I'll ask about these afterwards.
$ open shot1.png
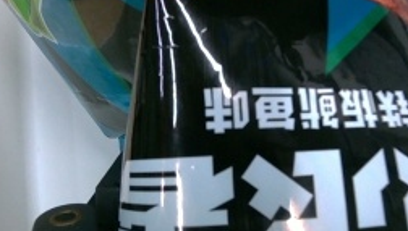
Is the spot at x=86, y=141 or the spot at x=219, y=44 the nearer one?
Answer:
The closer one is the spot at x=219, y=44.
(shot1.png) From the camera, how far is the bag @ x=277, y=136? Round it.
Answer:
About 6 centimeters.
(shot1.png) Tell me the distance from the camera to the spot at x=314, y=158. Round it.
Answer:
Depth: 6 centimeters.
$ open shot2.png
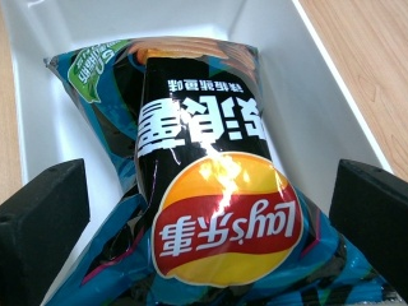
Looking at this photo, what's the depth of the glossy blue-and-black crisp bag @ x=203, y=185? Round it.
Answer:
It's 10 centimeters away.
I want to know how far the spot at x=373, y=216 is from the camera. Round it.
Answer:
Around 8 centimeters.
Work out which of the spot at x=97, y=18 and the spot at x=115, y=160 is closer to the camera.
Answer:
The spot at x=115, y=160, I think.
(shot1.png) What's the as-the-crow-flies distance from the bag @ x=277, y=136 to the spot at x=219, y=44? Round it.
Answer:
My estimate is 2 centimeters.
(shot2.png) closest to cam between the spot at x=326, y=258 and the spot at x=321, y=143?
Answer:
The spot at x=326, y=258 is nearer.
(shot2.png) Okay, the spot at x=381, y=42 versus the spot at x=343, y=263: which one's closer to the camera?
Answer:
That's the spot at x=343, y=263.
